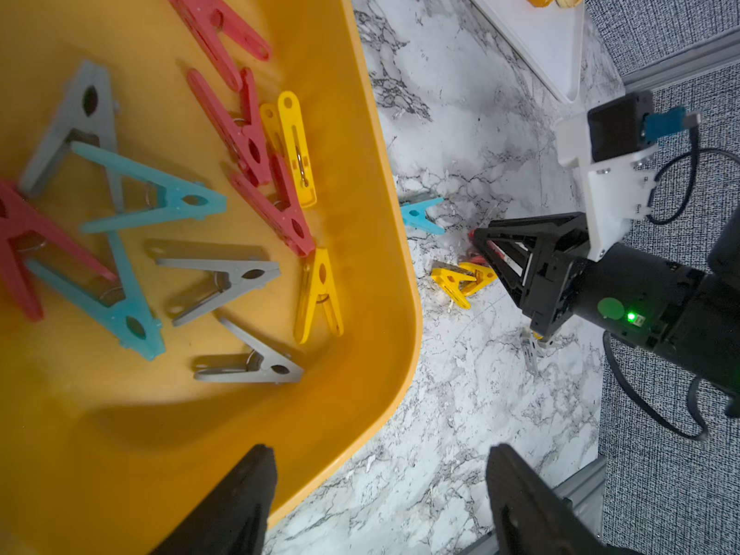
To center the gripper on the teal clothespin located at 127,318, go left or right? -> Left.
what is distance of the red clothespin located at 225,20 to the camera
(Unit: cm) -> About 15.0 cm.
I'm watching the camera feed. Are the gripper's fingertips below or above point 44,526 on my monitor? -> Above.
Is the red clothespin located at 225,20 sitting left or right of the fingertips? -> Left.
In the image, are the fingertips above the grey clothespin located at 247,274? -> No.
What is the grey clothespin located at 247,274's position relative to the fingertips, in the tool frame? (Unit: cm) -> 6.6 cm to the left; 1.8 cm up; 8.4 cm forward.
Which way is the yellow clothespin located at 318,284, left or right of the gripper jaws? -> Left.
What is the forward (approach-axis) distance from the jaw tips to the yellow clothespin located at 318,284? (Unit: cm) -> About 10.3 cm.
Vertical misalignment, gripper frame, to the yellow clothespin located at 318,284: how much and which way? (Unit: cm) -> 0.3 cm up.
